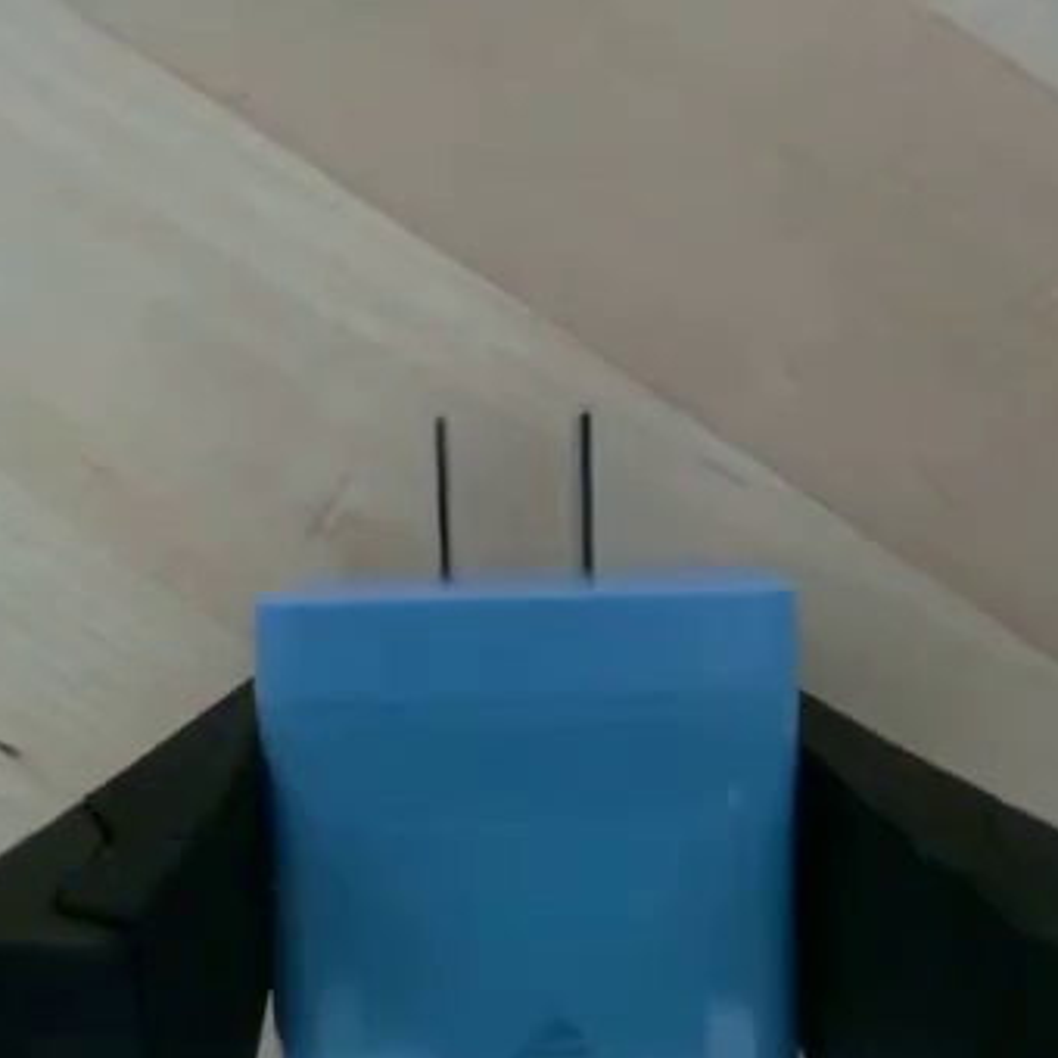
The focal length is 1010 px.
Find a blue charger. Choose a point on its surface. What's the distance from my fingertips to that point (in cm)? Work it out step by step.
Where the fingertips would meet: pixel (523, 719), depth ≈ 10.9 cm
Blue charger: pixel (521, 795), depth ≈ 7.8 cm
Ahead = object depth − fingertip depth = 7.8 − 10.9 = -3.1 cm
Right of the fingertips ≈ -0.3 cm
Down from the fingertips ≈ 0.1 cm
Distance = √(ahead² + right² + down²) = √((-3.1)² + (-0.3)² + 0.1²) = 3.1 cm
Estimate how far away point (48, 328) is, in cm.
10.3
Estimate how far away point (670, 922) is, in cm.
7.7
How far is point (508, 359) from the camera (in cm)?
10.0
